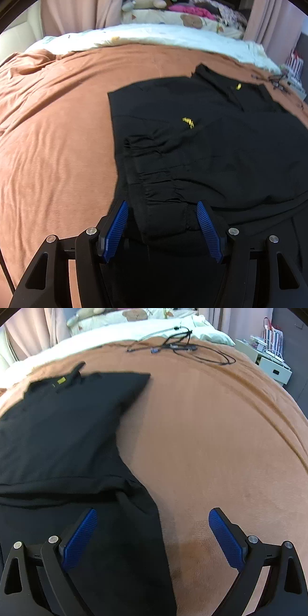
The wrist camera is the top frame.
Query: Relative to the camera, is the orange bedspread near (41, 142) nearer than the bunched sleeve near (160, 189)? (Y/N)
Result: N.
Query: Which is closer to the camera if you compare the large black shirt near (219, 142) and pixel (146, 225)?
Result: Pixel (146, 225).
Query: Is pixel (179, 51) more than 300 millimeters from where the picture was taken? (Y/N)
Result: Y.
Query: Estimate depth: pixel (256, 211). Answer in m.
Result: 0.138 meters.
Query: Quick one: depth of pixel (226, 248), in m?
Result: 0.058 meters.
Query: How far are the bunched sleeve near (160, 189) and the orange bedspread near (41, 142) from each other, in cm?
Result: 21.8 centimeters.
